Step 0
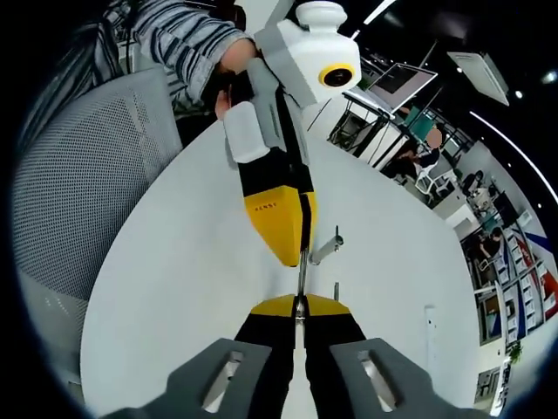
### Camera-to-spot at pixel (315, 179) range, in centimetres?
36.9

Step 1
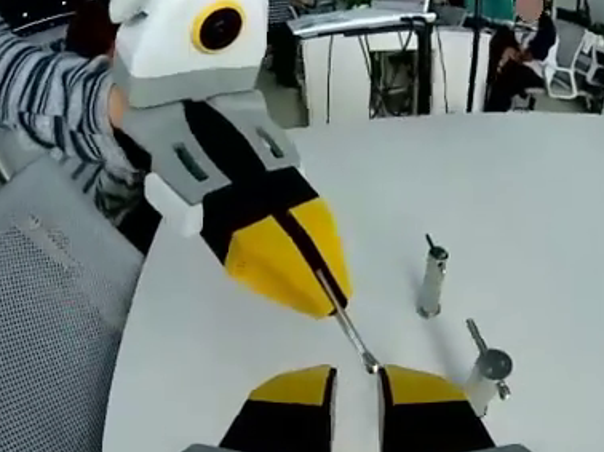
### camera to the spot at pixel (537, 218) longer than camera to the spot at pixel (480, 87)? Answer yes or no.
No.

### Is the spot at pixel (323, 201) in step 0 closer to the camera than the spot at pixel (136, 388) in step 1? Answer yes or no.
No.

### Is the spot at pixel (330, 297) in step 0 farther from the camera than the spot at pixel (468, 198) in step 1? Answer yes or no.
No.

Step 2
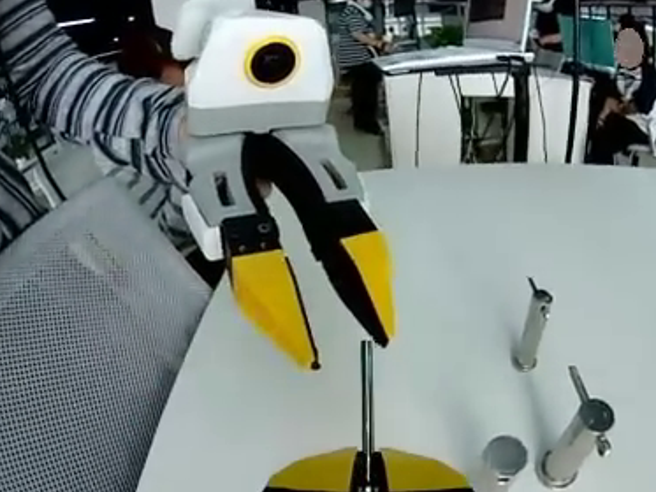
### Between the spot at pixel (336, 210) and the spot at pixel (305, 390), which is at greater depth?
spot at pixel (305, 390)

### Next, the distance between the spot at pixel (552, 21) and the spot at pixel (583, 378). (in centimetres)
212.2

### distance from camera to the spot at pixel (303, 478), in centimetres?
8.1

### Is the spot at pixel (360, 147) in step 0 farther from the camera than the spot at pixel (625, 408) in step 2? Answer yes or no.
Yes.

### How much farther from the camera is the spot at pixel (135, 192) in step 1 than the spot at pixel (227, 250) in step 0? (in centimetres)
50.8

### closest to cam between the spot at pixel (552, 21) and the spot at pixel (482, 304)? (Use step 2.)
spot at pixel (482, 304)

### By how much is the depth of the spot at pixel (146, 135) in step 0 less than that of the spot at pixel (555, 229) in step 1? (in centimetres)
9.2

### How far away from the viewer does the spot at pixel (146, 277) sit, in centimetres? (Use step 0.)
14.4

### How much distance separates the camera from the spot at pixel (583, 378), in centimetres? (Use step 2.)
19.9

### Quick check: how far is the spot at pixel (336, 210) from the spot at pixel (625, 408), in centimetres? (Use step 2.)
22.7

